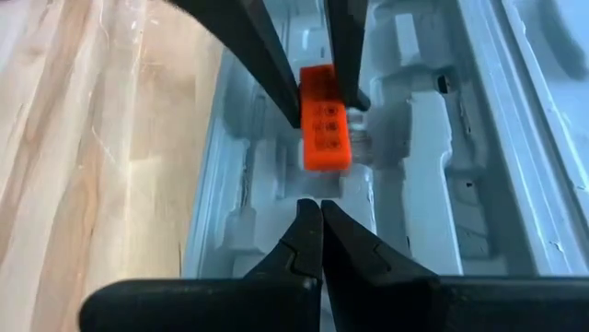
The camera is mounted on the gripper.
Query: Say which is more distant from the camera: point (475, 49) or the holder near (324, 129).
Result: That would be point (475, 49).
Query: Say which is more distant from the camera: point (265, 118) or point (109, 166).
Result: That would be point (109, 166).
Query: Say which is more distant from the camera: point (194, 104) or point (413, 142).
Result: That would be point (194, 104).
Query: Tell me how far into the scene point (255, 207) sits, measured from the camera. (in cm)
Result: The depth is 13.2 cm.
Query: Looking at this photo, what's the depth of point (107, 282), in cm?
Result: It's 14.4 cm away.
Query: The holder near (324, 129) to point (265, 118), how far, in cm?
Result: Around 4.8 cm, point to point.
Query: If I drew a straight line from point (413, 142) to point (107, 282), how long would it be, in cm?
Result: I get 15.7 cm.
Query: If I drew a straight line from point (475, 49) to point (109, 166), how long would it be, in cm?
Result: Somewhere around 20.2 cm.
